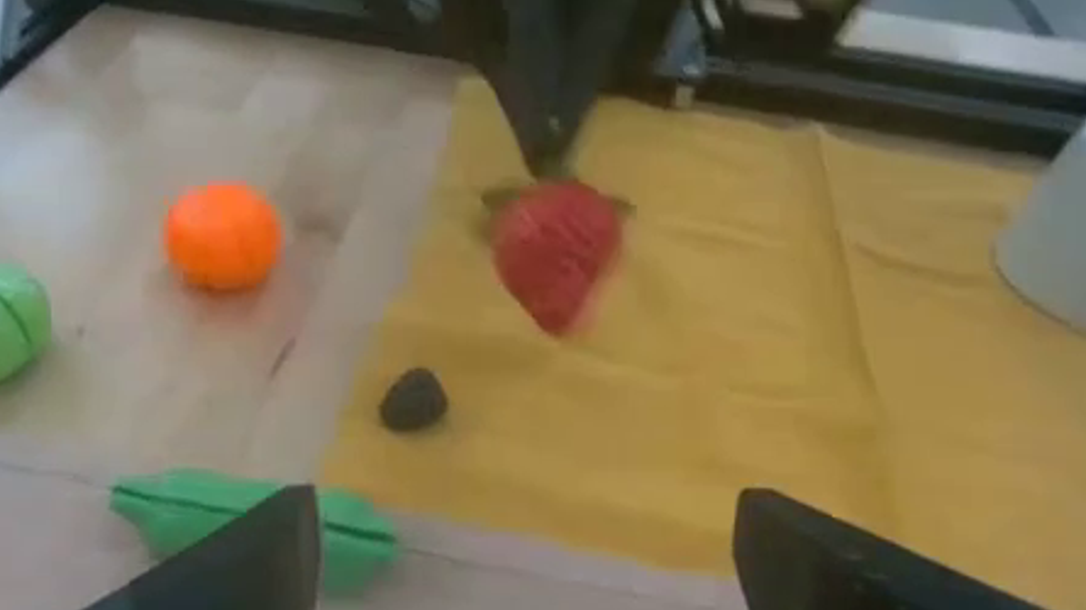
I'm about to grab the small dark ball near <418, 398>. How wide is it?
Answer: roughly 26 millimetres
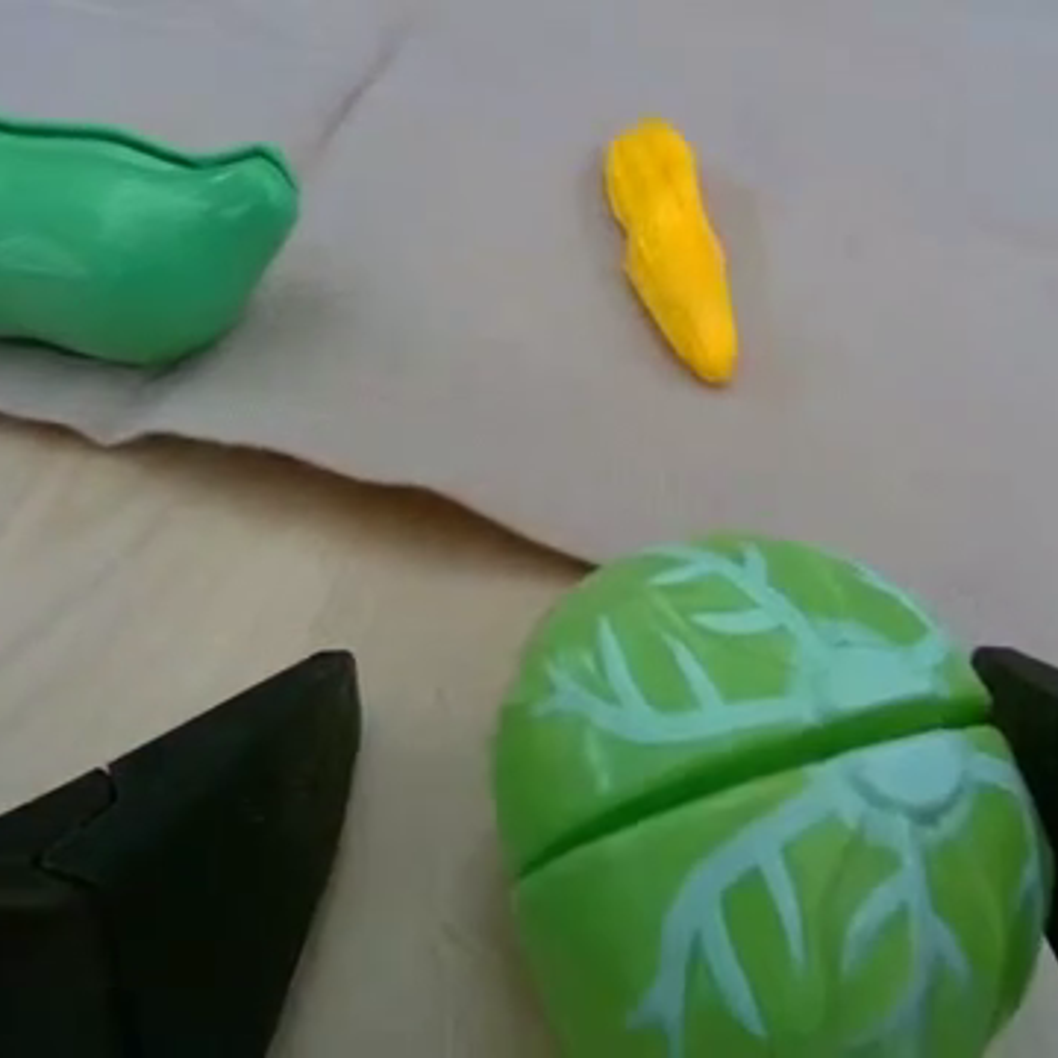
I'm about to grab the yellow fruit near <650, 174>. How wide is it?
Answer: roughly 16 millimetres
